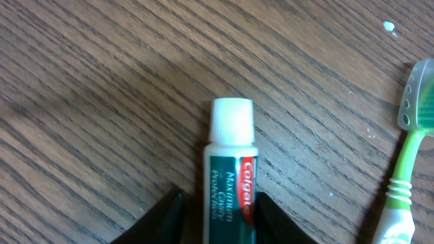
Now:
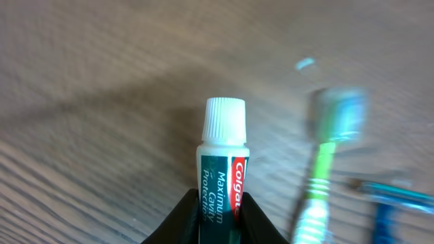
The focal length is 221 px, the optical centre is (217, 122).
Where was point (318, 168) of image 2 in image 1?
[402, 167]
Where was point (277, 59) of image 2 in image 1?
[353, 18]
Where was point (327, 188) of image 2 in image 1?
[412, 194]
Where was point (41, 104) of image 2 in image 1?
[33, 38]
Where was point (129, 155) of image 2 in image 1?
[144, 120]
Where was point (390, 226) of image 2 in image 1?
out of view
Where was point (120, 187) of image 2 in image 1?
[126, 162]
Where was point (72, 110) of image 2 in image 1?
[75, 51]
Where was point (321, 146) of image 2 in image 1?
[407, 137]
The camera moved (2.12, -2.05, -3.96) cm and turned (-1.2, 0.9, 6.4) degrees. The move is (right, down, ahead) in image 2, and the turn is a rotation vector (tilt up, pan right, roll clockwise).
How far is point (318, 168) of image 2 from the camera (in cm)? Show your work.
In image 1: (402, 167)
Lens distortion: small
Corrected for the turn = (402, 167) rotated by (1.2, -0.9, -6.4) degrees = (399, 141)
Shift in x = 399 - 318 = 81 px
Pixels from centre = 399 - 217 = 182 px
Depth = (focal length * move right - pixels from centre * move ahead) / shift = (221 * 2.12 - 182 * (-3.96)) / 81 = (468.52 - (-720.72)) / 81 = 1189.24 / 81 = 14.7 cm
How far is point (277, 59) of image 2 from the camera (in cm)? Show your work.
In image 1: (353, 18)
Lens distortion: small
Corrected for the turn = (353, 18) rotated by (1.2, -0.9, -6.4) degrees = (337, -1)
Shift in x = 337 - 277 = 60 px
Pixels from centre = 337 - 217 = 120 px
Depth = (focal length * move right - pixels from centre * move ahead) / shift = (221 * 2.12 - 120 * (-3.96)) / 60 = (468.52 - (-475.2)) / 60 = 943.72 / 60 = 15.7 cm
